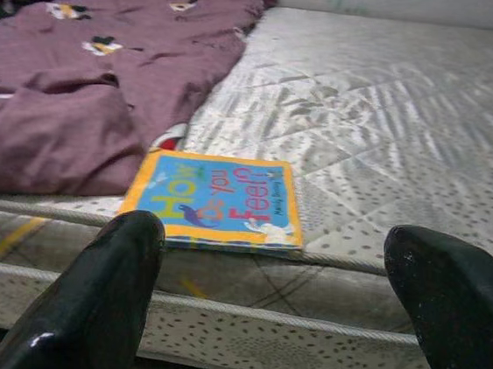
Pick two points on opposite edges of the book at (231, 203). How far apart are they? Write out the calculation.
True size ≈ 19.3 cm
Edge pixels: (127, 193), (297, 210)
Size in pixels = √((297 − 127)² + (210 − 193)²) = 171 px
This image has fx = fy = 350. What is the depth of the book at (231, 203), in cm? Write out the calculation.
Depth = focal length × true size / size in pixels = 350 × 19.3 / 171 = 39.5 cm
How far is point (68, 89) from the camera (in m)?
0.445
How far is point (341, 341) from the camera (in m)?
0.384
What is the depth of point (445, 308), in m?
0.073
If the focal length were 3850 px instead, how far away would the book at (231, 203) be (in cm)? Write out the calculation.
Depth = focal length × true size / size in pixels = 3850 × 19.3 / 171 = 434.5 cm
